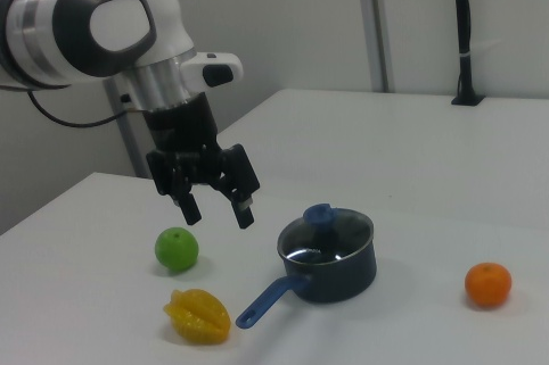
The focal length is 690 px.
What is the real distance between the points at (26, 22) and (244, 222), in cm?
31.6
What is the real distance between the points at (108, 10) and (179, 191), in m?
0.262
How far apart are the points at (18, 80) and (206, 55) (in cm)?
19.8
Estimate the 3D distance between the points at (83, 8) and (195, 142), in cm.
19.5
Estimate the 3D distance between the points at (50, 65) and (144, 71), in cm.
10.2
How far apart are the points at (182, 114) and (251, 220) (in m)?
0.151
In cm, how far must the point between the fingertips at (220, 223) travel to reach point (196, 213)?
4.5
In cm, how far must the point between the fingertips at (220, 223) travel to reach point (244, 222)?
5.1
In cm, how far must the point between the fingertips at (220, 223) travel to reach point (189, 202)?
5.1
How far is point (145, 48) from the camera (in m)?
0.713
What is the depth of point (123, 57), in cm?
68.4
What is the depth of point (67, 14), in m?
0.640
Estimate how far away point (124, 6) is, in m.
0.674
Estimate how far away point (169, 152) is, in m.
0.801
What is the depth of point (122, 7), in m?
0.672
